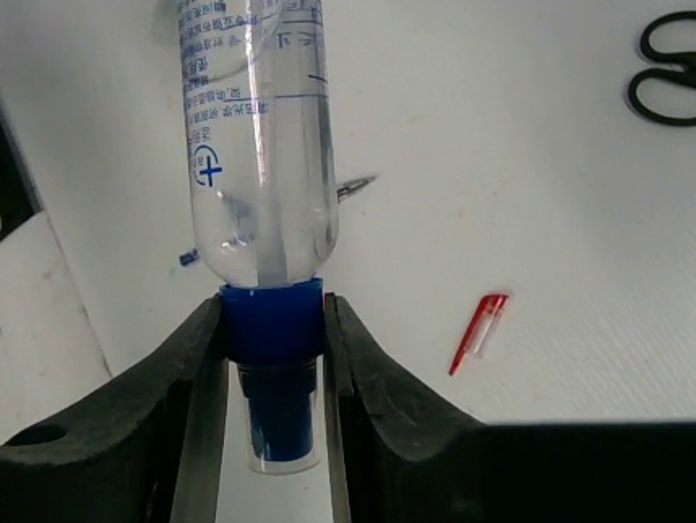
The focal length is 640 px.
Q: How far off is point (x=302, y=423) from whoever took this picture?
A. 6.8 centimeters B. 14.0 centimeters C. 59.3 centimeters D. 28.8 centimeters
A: B. 14.0 centimeters
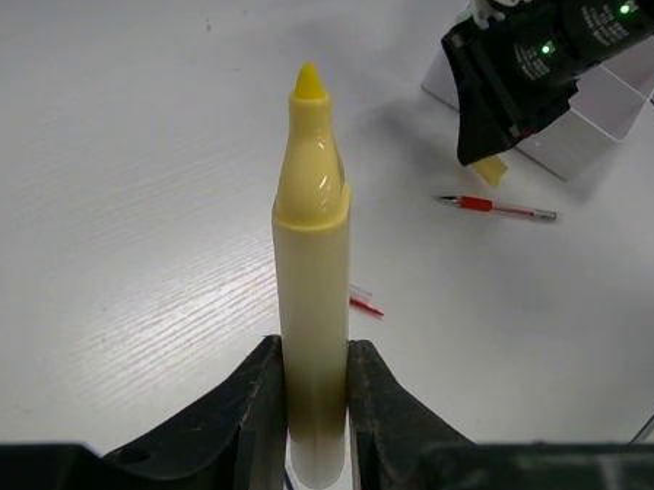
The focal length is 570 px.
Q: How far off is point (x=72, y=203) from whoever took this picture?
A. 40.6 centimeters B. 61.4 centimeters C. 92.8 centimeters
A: A. 40.6 centimeters
